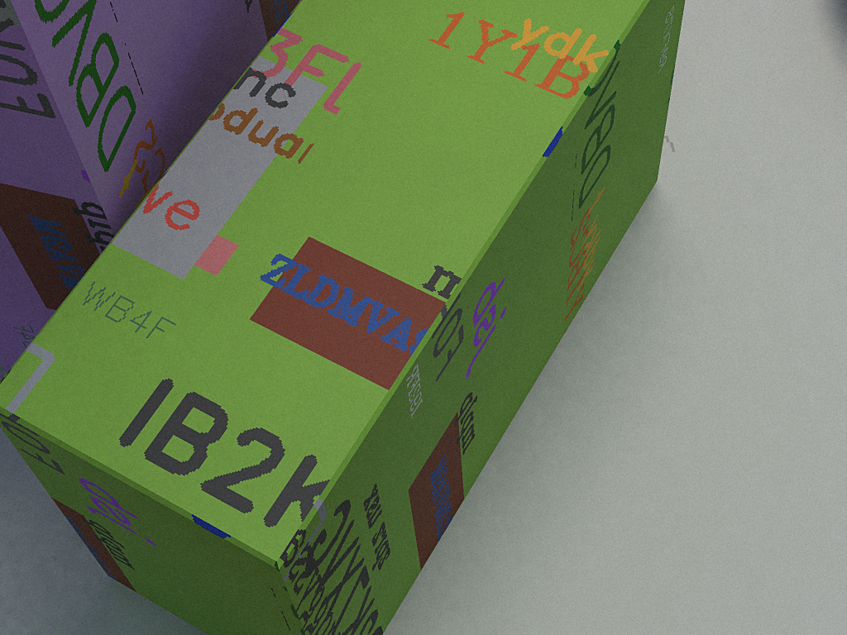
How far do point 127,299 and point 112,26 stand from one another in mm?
48

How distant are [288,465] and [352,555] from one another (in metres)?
0.035

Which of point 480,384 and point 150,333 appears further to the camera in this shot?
point 480,384

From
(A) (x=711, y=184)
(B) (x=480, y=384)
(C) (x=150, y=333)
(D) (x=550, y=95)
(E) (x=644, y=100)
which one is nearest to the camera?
(C) (x=150, y=333)

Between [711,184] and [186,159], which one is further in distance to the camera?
[711,184]

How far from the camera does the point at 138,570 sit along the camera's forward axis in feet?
1.006

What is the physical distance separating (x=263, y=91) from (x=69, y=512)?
0.093m

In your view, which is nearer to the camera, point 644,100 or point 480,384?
point 480,384

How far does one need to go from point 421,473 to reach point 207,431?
58 millimetres

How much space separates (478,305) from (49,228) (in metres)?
0.083

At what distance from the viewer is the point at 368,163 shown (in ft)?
0.897

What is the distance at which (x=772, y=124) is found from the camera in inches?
15.16

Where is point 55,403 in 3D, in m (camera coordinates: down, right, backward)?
(0.015, -0.063, -0.252)

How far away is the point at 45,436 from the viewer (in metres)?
0.250

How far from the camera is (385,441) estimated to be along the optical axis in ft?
0.849

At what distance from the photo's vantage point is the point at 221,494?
243 mm

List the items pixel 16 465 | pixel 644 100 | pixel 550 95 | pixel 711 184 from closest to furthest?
1. pixel 550 95
2. pixel 644 100
3. pixel 16 465
4. pixel 711 184

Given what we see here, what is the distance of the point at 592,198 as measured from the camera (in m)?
0.320

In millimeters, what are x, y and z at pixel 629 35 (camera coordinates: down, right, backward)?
(-55, 40, -288)

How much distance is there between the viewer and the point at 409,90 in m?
0.281

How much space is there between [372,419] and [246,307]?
0.104ft

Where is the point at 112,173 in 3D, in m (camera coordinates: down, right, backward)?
(-0.026, -0.057, -0.267)

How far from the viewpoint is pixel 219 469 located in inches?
9.64
